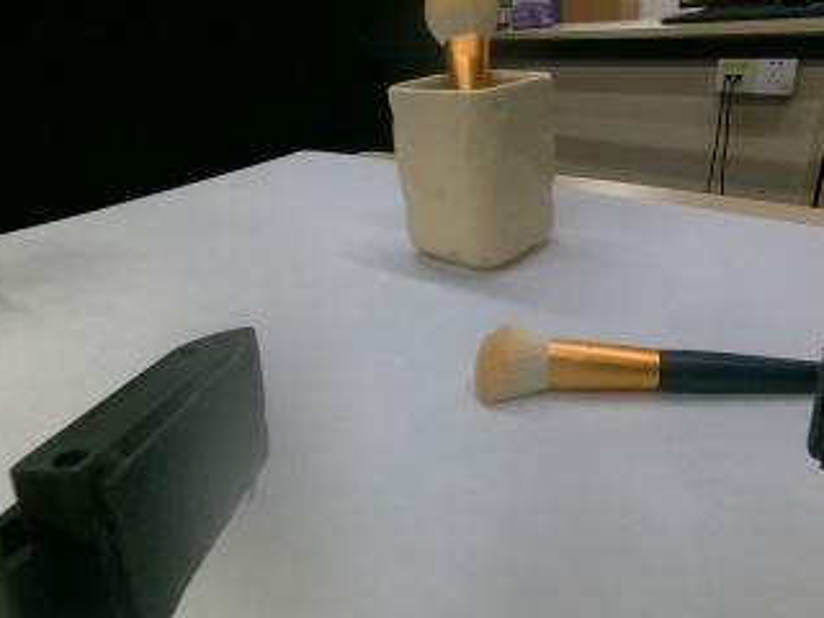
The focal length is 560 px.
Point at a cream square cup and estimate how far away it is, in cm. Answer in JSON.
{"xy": [472, 135], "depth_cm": 30.6}
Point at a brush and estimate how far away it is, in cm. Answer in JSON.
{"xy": [529, 364], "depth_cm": 23.3}
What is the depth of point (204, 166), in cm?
106.6
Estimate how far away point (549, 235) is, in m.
0.40
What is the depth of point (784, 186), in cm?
136.4
